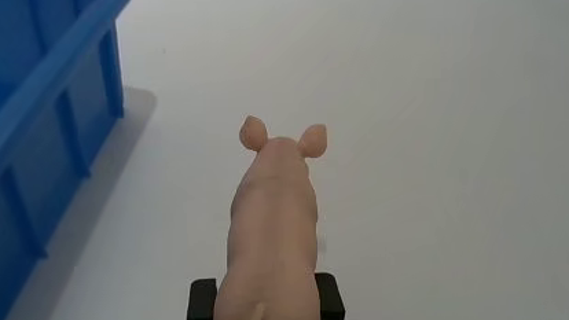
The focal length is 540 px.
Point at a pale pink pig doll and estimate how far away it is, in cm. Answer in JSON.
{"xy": [271, 225], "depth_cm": 16.4}
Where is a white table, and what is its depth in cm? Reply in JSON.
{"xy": [525, 102], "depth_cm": 32.2}
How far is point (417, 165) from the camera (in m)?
0.279
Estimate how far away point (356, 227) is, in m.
0.247
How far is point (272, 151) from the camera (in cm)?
18.7
